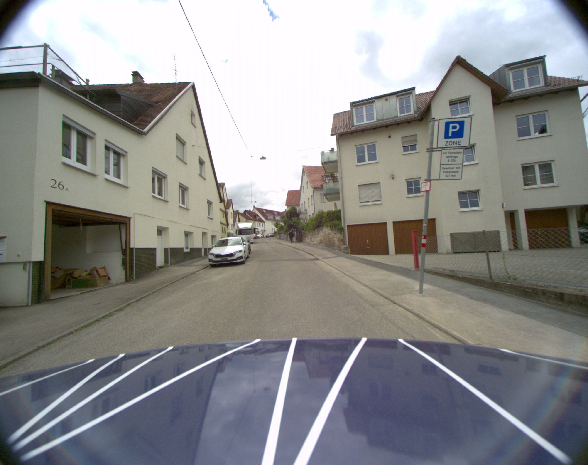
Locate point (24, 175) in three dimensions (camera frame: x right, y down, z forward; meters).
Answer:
(-6.75, -1.48, 5.15)

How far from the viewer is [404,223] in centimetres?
1314

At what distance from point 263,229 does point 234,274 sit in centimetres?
6759

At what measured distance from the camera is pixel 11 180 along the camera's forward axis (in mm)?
5155

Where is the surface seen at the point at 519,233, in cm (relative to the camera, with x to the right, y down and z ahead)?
(1236, -7, 1137)

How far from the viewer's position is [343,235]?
549 inches

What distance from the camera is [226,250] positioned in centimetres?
1047

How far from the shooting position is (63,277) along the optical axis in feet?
24.0

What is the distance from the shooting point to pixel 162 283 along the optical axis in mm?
7829

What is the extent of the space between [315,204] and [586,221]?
24155 millimetres

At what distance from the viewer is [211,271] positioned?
974cm

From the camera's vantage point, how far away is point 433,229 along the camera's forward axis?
12638 mm

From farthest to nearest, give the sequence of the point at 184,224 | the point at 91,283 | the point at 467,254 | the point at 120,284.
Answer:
the point at 184,224, the point at 467,254, the point at 120,284, the point at 91,283

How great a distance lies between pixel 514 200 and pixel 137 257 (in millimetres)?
19116

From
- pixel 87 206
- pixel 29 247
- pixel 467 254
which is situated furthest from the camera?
pixel 467 254

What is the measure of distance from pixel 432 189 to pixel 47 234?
16765 mm

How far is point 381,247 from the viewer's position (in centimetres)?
1344

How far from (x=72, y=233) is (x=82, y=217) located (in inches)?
109

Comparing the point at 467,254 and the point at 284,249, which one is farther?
the point at 284,249

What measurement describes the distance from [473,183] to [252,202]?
97.2 ft

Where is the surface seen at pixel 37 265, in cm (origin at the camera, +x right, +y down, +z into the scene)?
(-651, 76, 521)

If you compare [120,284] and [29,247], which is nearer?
[29,247]
